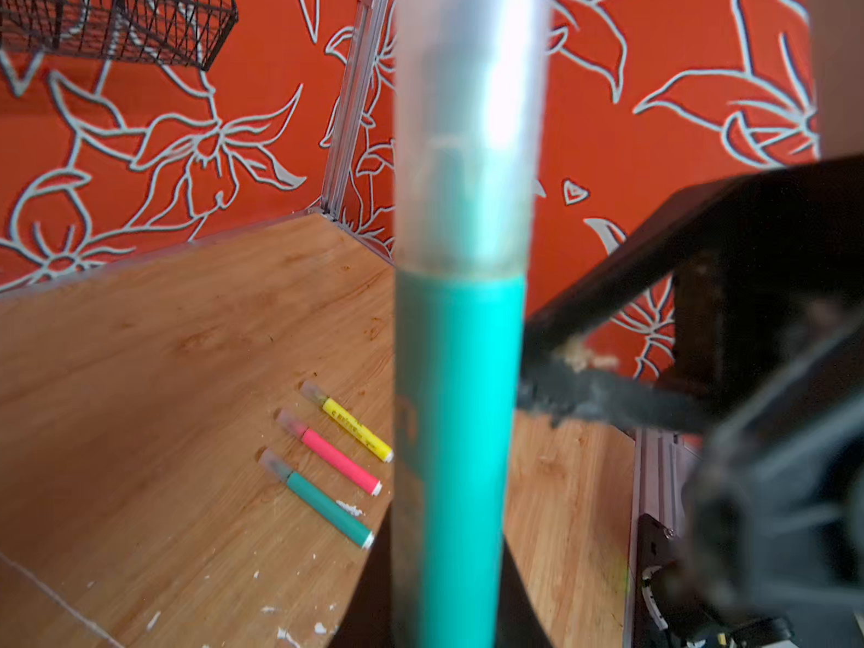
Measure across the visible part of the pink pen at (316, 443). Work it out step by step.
Actual size ≈ 13.5 cm
Opposite edges: (278, 414), (379, 491)
Size in pixels = √((379 - 278)² + (491 - 414)²) = 127 px
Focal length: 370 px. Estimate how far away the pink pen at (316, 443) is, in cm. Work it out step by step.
Depth = focal length × actual size / size in pixels = 370 × 13.5 / 127 = 39.3 cm
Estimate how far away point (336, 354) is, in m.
0.507
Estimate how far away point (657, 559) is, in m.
0.449
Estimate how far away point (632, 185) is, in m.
0.550
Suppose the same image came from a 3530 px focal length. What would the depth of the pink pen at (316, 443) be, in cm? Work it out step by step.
Depth = focal length × actual size / size in pixels = 3530 × 13.5 / 127 = 375.2 cm
